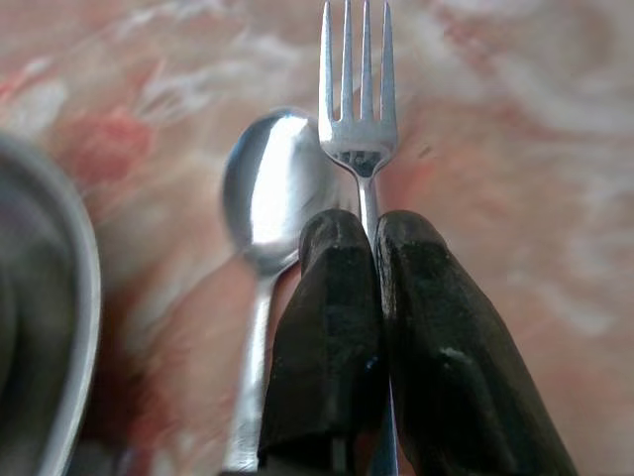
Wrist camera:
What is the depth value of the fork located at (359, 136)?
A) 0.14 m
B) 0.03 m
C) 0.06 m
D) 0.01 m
A)

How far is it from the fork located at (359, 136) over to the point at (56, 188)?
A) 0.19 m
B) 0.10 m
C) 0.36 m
B)

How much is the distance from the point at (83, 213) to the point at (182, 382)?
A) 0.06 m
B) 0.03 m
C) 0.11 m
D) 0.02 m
A)

